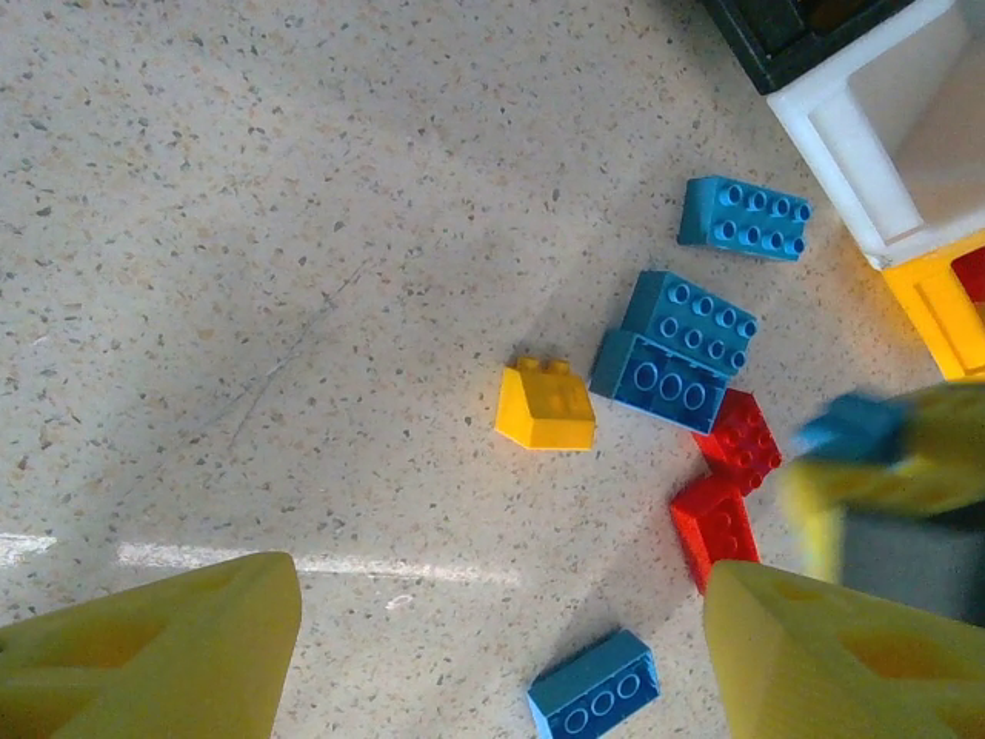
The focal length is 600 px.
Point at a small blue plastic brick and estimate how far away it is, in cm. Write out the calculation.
Position in the image: (730, 214)
Endpoints: (739, 252), (752, 185)
Size in pixels = sqrt((752 - 739)**2 + (252 - 185)**2) = 68 px
Real size ~ 3.2 cm
Depth = focal length * real size / size in pixels = 600 * 3.2 / 68 = 28.2 cm
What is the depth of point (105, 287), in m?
0.197
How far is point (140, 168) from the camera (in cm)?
19.6
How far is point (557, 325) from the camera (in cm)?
27.2
